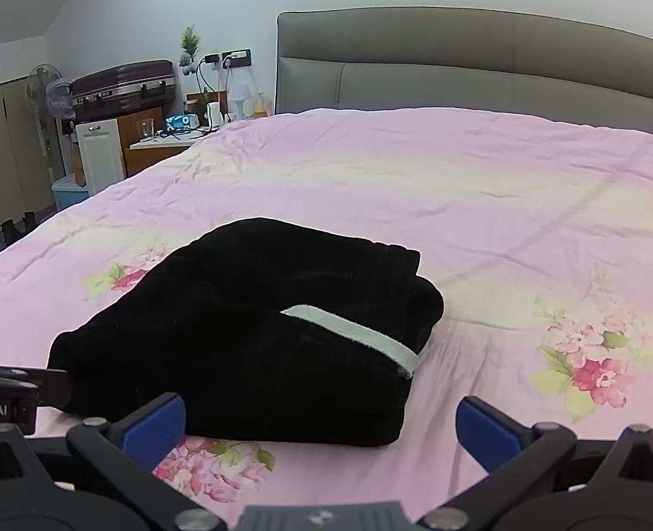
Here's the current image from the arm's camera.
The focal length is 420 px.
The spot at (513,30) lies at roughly 46.1 inches from the camera.
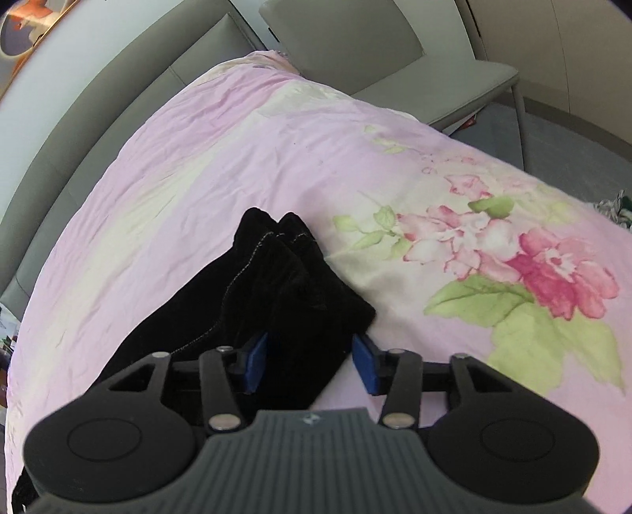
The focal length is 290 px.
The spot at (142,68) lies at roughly 30.3 inches from the camera.
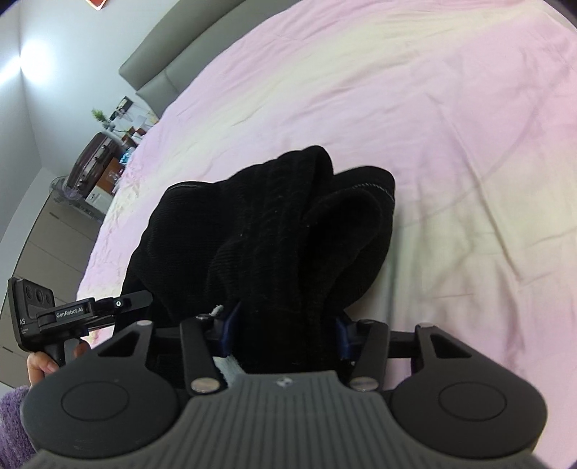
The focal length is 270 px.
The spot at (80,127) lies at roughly 70.3 inches from the camera.
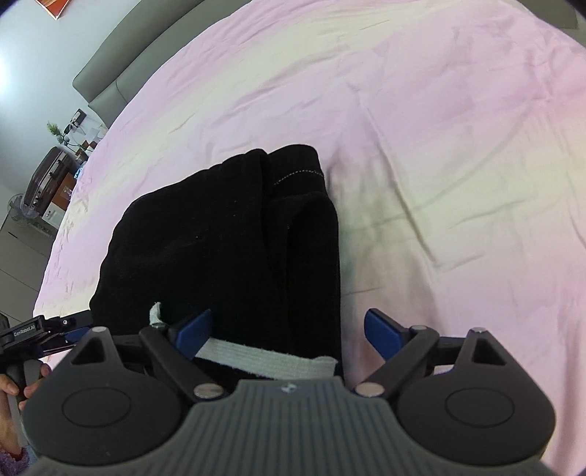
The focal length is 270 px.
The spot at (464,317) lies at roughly 5.8 inches from the camera.
